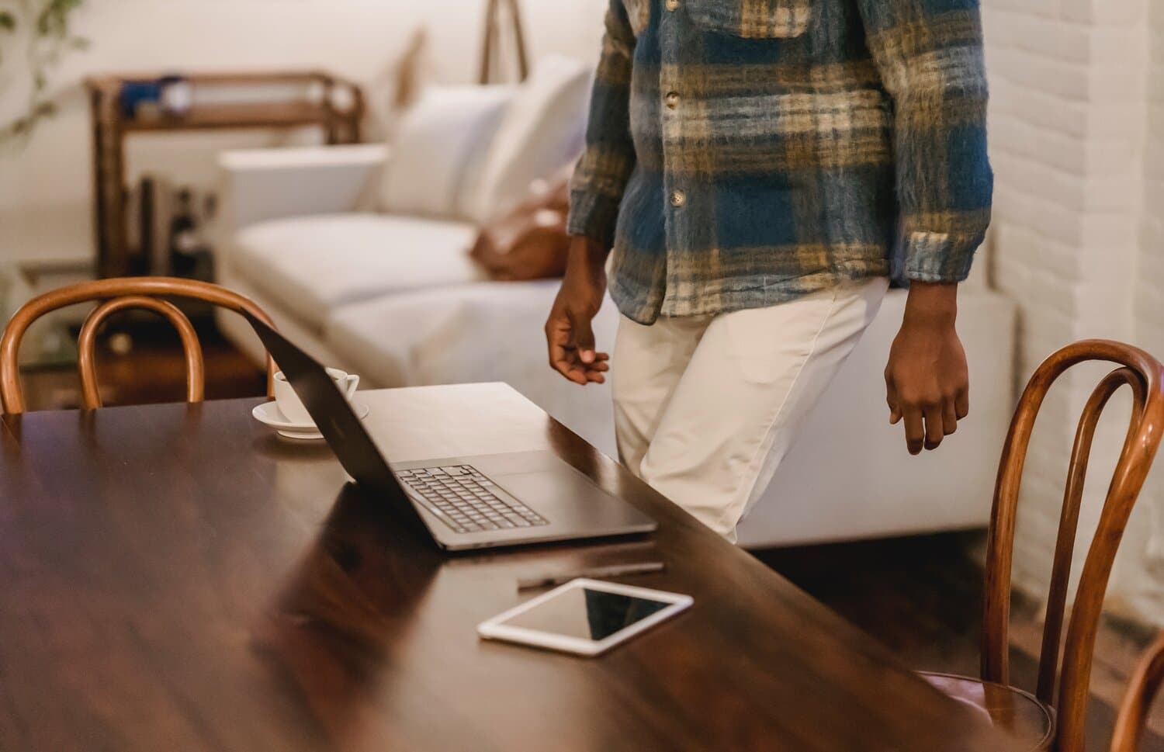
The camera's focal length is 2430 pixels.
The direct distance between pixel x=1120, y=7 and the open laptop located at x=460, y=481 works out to 7.2 ft.
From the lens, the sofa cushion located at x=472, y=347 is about 15.9 ft away.
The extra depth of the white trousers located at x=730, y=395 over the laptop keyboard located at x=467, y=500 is 1.6 ft.
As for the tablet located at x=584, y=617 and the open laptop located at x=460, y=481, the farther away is the open laptop.
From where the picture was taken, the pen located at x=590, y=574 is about 8.5 ft away.
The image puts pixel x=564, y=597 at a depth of 8.2 ft.
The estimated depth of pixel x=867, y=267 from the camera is 10.8 ft.
